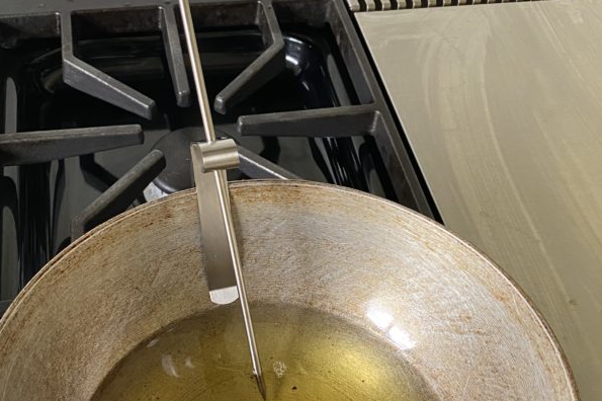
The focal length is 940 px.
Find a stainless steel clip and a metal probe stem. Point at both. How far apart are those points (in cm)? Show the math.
Stainless steel clip: pixel (215, 215), depth ≈ 43.9 cm
Metal probe stem: pixel (218, 173), depth ≈ 42.0 cm
Gap in the image plane ≈ 1.8 cm
Depth gap = 43.9 - 42.0 = 1.9 cm
Distance = sqrt(gap in the image plane^2 + depth gap^2) = sqrt(1.8^2 + 1.9^2) = 2.6 cm
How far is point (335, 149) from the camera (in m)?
0.579
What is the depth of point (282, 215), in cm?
45.3
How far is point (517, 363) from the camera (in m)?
0.405
